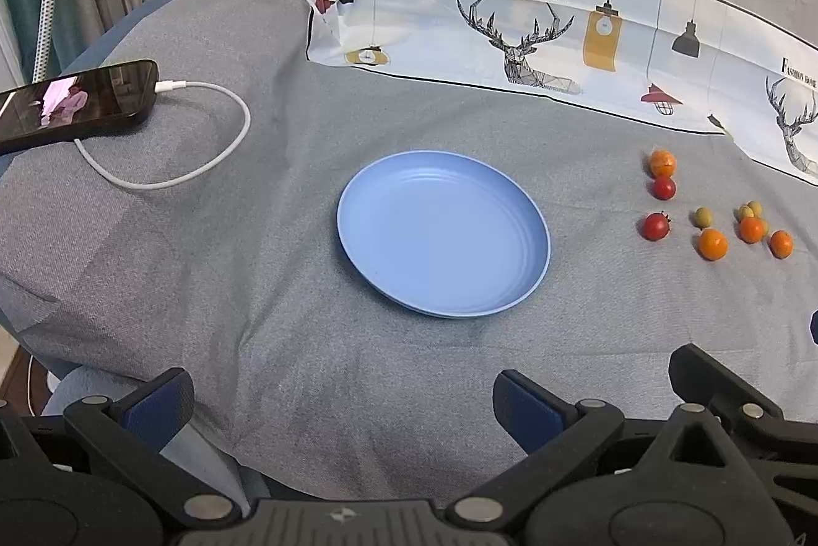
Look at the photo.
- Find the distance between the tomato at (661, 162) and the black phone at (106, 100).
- The 3D distance between the tomato at (661, 162) and the black phone at (106, 100) comes to 59.8 cm.
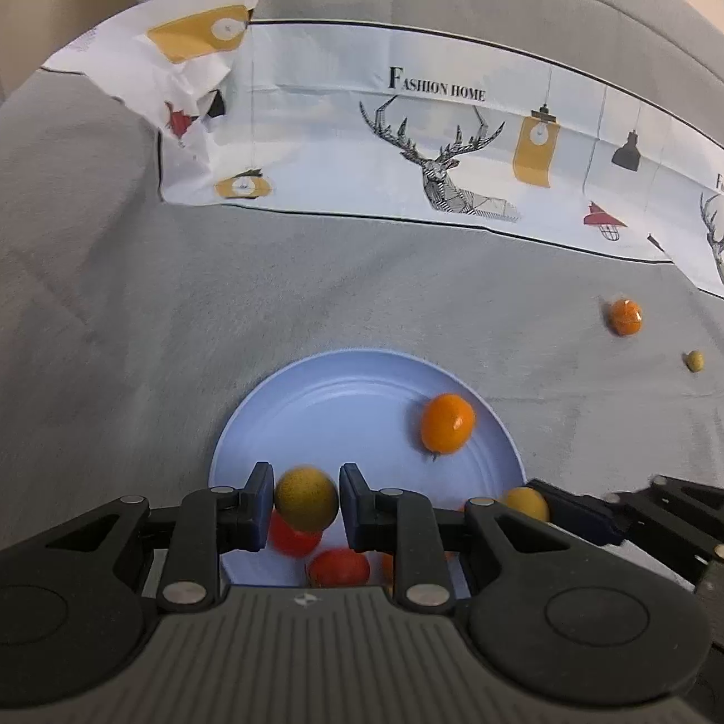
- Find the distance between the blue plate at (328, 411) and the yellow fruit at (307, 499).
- The 3D distance between the blue plate at (328, 411) and the yellow fruit at (307, 499) comes to 14.7 cm.
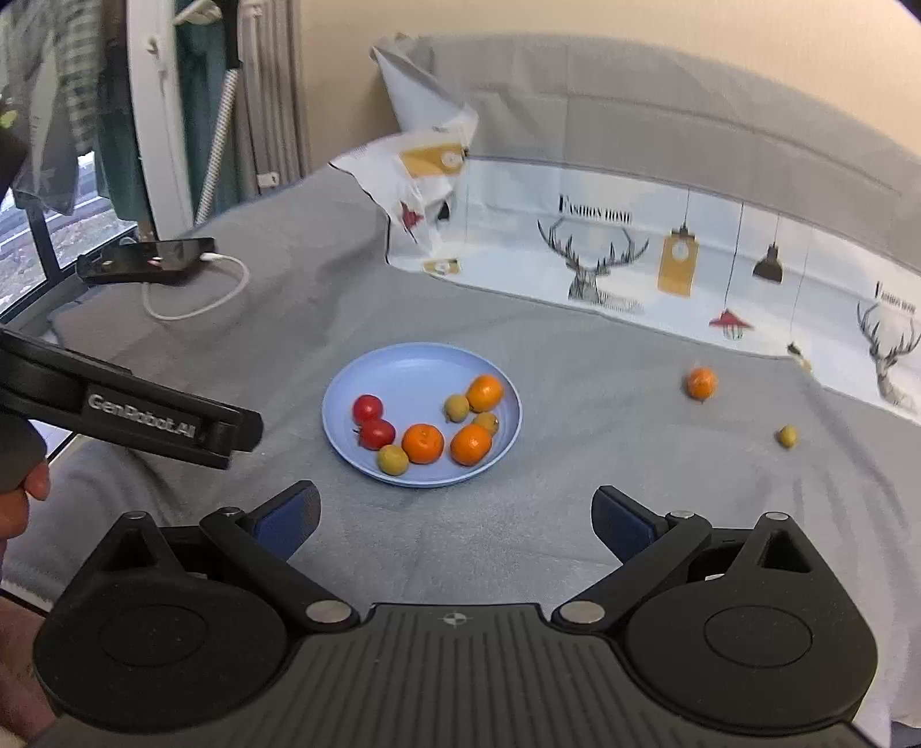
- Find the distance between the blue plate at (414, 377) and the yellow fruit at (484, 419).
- The 3D distance between the blue plate at (414, 377) and the yellow fruit at (484, 419) comes to 10.3 cm.
